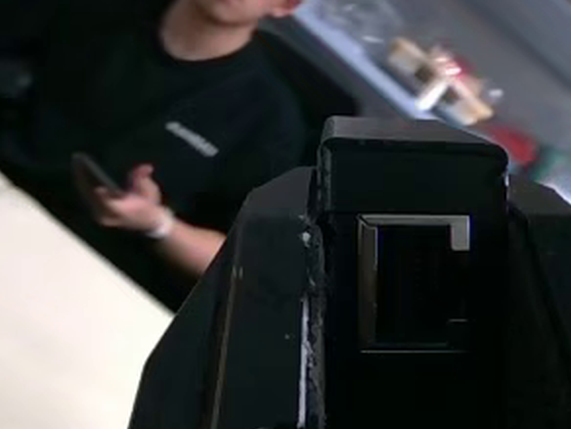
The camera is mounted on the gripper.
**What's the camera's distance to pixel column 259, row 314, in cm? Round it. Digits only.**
7

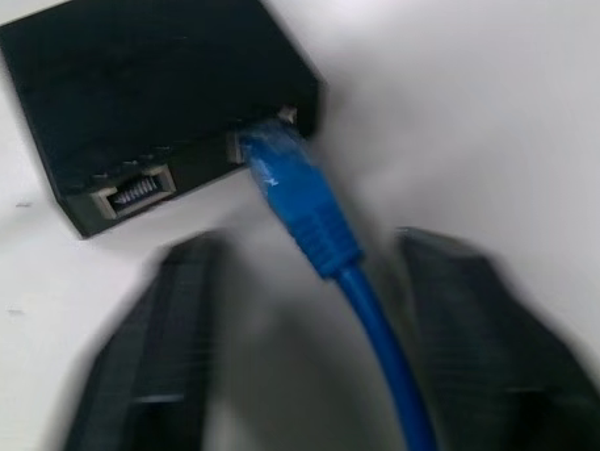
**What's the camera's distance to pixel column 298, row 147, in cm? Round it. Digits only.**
10

